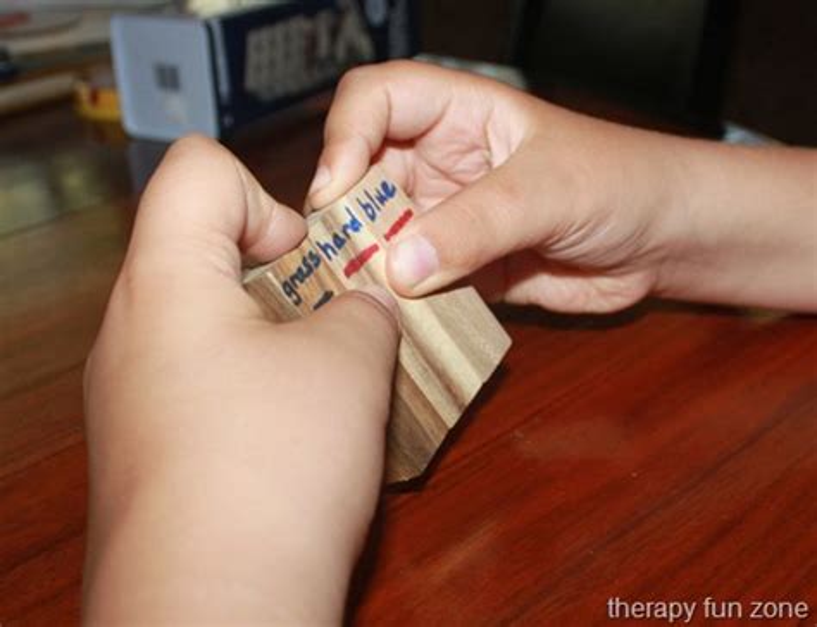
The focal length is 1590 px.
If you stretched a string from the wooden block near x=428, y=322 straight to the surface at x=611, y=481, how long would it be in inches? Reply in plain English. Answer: ~2.6 in
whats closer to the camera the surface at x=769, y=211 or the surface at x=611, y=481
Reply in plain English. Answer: The closer one is the surface at x=611, y=481.
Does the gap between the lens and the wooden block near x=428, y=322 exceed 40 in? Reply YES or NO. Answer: NO
